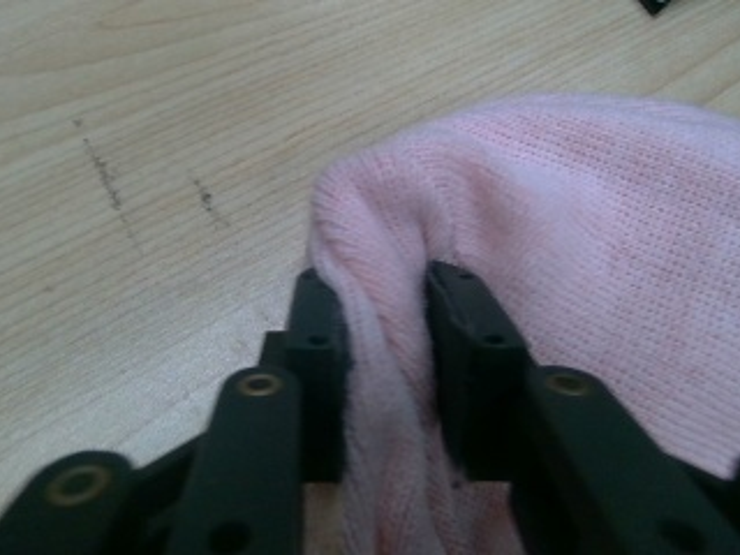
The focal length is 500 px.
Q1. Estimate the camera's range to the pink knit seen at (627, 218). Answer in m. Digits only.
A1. 0.115

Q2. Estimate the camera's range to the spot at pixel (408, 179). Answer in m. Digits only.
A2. 0.109

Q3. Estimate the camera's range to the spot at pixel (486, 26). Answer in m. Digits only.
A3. 0.153

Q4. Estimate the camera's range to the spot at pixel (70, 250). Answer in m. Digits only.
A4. 0.123

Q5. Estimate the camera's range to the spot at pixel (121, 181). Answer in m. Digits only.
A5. 0.129

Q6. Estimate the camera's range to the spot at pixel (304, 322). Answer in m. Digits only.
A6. 0.083

